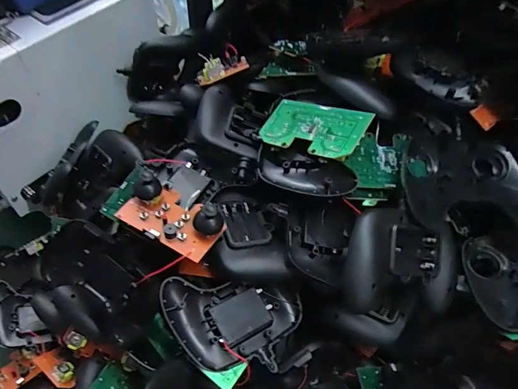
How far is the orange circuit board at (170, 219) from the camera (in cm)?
35.8
